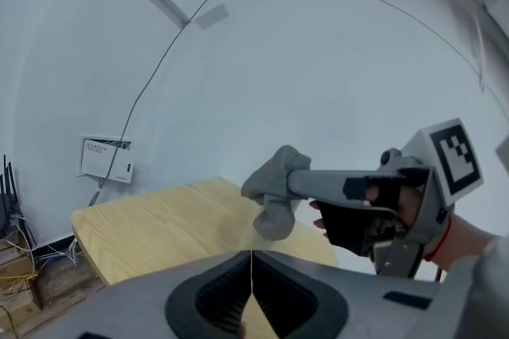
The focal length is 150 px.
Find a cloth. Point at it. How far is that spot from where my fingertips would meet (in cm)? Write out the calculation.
Where the fingertips would meet: at (258, 242), depth ≈ 11.0 cm
Cloth: at (276, 187), depth ≈ 15.9 cm
Forward = object depth − fingertip depth = 15.9 − 11.0 = 4.9 cm
Right of the fingertips ≈ 2.2 cm
Down from the fingertips ≈ -4.0 cm
Straight-line distance = √(forward² + right² + down²) = √(4.9² + 2.2² + (-4.0)²) = 6.7 cm
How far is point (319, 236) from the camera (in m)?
0.587
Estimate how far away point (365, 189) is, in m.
0.105
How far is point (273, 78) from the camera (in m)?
0.616
